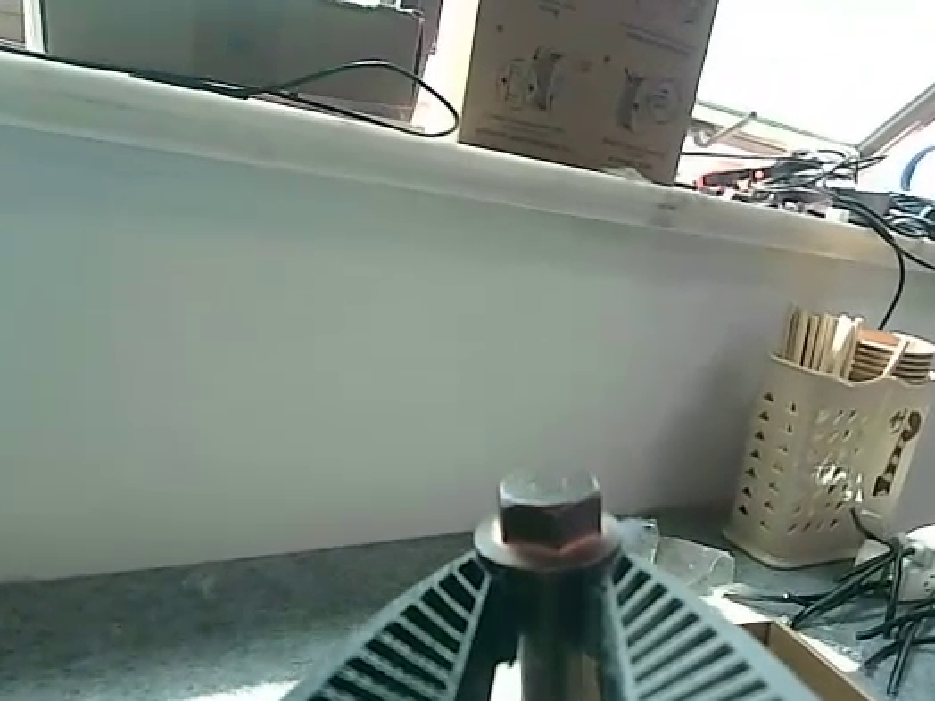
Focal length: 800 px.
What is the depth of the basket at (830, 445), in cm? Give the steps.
Actual span: about 15.4 cm
Edge pixels: (804, 566), (848, 380)
Apparent span = sqrt((848 - 804)^2 + (566 - 380)^2) = 191 px
Depth = focal length * actual span / apparent span = 800 * 15.4 / 191 = 64.5 cm
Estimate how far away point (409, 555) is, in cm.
54.7
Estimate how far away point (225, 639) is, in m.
0.425
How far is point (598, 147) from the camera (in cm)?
56.4
